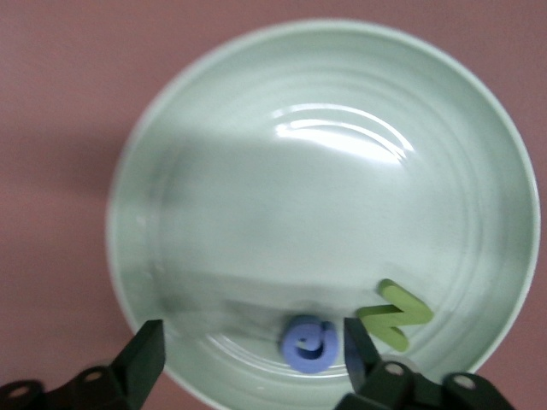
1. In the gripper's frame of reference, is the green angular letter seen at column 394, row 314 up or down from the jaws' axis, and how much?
Up: 0.3 cm
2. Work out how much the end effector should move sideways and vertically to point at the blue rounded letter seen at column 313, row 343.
Right: 3.1 cm, down: 1.3 cm
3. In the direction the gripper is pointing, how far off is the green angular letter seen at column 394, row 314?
Roughly 0.5 cm
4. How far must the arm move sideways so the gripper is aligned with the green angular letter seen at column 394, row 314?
Right: 7.2 cm
